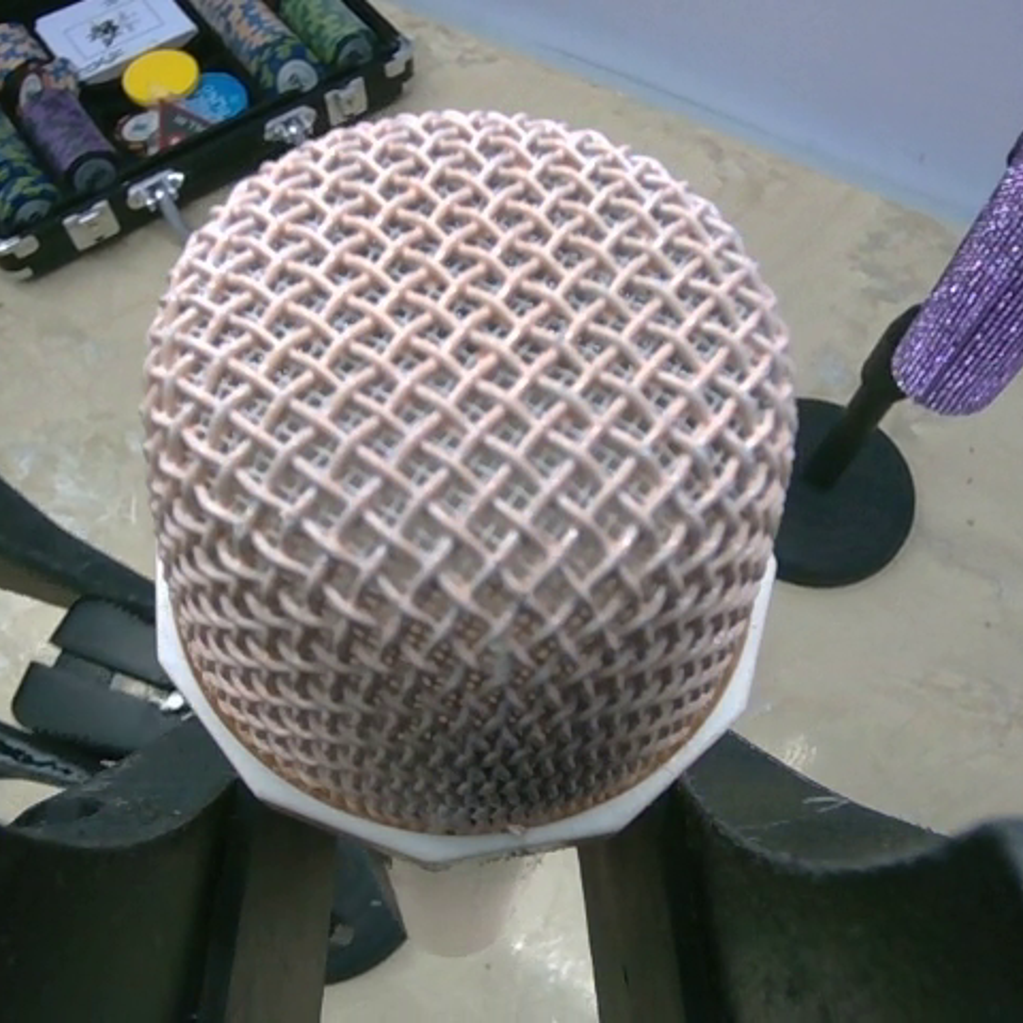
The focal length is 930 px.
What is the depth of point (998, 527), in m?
0.498
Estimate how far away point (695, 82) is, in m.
0.635
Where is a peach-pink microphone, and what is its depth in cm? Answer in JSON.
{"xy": [472, 403], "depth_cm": 6.6}
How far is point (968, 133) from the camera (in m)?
0.568
